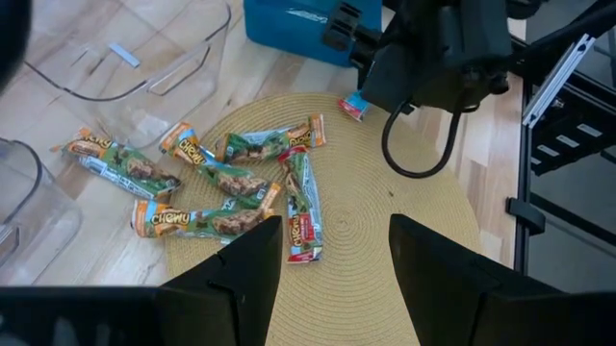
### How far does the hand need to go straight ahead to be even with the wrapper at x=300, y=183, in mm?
228

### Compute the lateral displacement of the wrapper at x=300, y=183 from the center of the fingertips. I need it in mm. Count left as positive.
21

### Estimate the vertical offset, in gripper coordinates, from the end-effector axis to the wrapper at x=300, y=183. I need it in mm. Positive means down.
70

